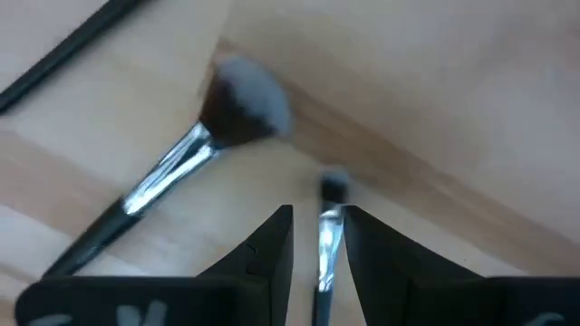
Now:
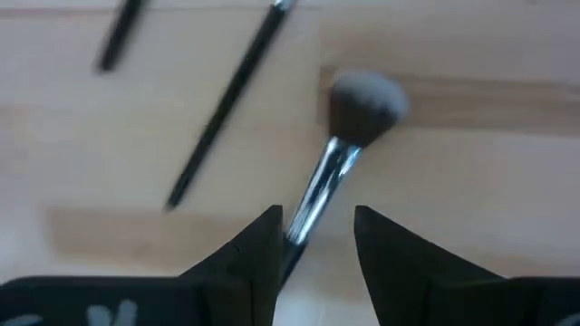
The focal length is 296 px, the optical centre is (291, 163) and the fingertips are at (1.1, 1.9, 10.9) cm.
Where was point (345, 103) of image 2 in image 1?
[223, 92]
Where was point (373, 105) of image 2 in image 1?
[248, 110]
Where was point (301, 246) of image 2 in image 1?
[133, 218]
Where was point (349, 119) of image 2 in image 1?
[221, 111]
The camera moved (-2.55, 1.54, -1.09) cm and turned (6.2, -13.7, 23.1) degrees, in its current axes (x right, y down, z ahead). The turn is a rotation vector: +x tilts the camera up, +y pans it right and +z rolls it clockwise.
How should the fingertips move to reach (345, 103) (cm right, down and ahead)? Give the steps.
Same point in image 1: (223, 92)
Lens distortion: small
With the camera's turn undone = (223, 92) rotated by (-6.2, 13.7, -23.1) degrees = (279, 143)
Parallax in x = 279 - 345 = -66 px
Pixels from centre = 279 - 291 = -12 px
Depth = (focal length * move right - pixels from centre * move ahead) / parallax = (296 * (-2.55) - (-12) * (-1.09)) / (-66) = (-754.8 - 13.08) / (-66) = -767.88 / (-66) = 11.6 cm
Right of the camera = (x - centre x) * depth / focal length = (345 - 291) * 11.6 / 296 = 2.1 cm
Down from the camera = (y - centre y) * depth / focal length = (103 - 163) * 11.6 / 296 = -2.4 cm
Offset = (right, down, depth) - fingertips = (2.1, -2.4, 11.6) - (1.1, 1.9, 10.9) = (1.0, -4.3, 0.7) cm
Is that point where the fingertips would close? no
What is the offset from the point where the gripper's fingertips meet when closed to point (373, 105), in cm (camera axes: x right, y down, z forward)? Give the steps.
Same point in image 1: (248, 110)
Lens distortion: small
With the camera's turn undone = (248, 110) rotated by (-6.2, 13.7, -23.1) degrees = (307, 149)
Parallax in x = 307 - 373 = -66 px
Pixels from centre = 307 - 291 = 16 px
Depth = (focal length * move right - pixels from centre * move ahead) / parallax = (296 * (-2.55) - 16 * (-1.09)) / (-66) = (-754.8 - (-17.44)) / (-66) = -737.36 / (-66) = 11.2 cm
Right of the camera = (x - centre x) * depth / focal length = (373 - 291) * 11.2 / 296 = 3.1 cm
Down from the camera = (y - centre y) * depth / focal length = (105 - 163) * 11.2 / 296 = -2.2 cm
Offset = (right, down, depth) - fingertips = (3.1, -2.2, 11.2) - (1.1, 1.9, 10.9) = (2.0, -4.1, 0.3) cm
Is that point where the fingertips would close? no
